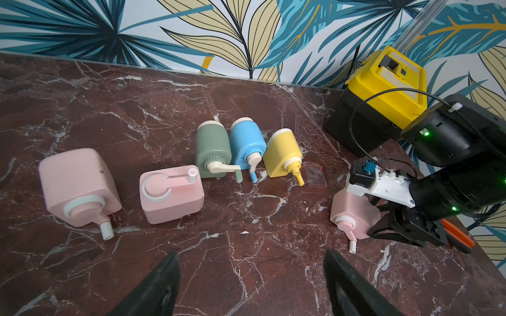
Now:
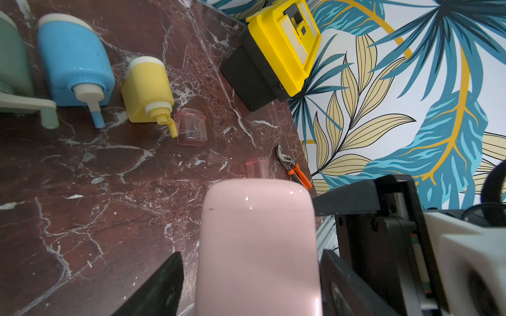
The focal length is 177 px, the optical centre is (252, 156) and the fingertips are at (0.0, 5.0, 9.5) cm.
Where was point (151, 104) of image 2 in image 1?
[289, 160]
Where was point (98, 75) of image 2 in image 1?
[260, 146]
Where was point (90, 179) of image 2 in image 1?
[251, 220]
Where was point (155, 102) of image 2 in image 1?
[291, 158]
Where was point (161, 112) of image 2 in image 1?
[295, 165]
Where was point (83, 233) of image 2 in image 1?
[251, 263]
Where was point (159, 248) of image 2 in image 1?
[303, 289]
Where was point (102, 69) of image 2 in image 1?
[262, 142]
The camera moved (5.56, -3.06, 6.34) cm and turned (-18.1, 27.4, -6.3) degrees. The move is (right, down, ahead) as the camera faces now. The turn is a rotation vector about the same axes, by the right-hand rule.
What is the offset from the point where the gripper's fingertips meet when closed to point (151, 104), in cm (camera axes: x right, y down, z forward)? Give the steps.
Match in image 1: (289, 160)
Lens distortion: small
Corrected for the turn = (289, 160) rotated by (18.1, -27.4, 6.3) degrees = (204, 101)
Parallax in x = 204 - 151 = 53 px
Pixels from centre = 204 - 252 = -48 px
Depth = (focal length * move right - pixels from centre * move ahead) / parallax = (177 * 5.56 - (-48) * 6.34) / 53 = (984.12 - (-304.32)) / 53 = 1288.44 / 53 = 24.3 cm
Right of the camera ~ -13.9 cm
Down from the camera ~ -6.7 cm
Offset = (right, down, depth) - fingertips = (-13.9, -6.7, 24.3) - (0.0, 5.0, 9.5) = (-13.9, -11.7, 14.8) cm
Would closing now pinch that exact spot? no
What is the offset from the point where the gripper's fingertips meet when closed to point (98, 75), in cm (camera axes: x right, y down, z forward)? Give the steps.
Match in image 1: (260, 146)
Lens distortion: small
Corrected for the turn = (260, 146) rotated by (18.1, -27.4, 6.3) degrees = (172, 77)
Parallax in x = 172 - 98 = 74 px
Pixels from centre = 172 - 252 = -80 px
Depth = (focal length * move right - pixels from centre * move ahead) / parallax = (177 * 5.56 - (-80) * 6.34) / 74 = (984.12 - (-507.2)) / 74 = 1491.32 / 74 = 20.2 cm
Right of the camera ~ -17.6 cm
Down from the camera ~ -8.7 cm
Offset = (right, down, depth) - fingertips = (-17.6, -8.7, 20.2) - (0.0, 5.0, 9.5) = (-17.6, -13.7, 10.7) cm
Would closing now pinch that exact spot? no
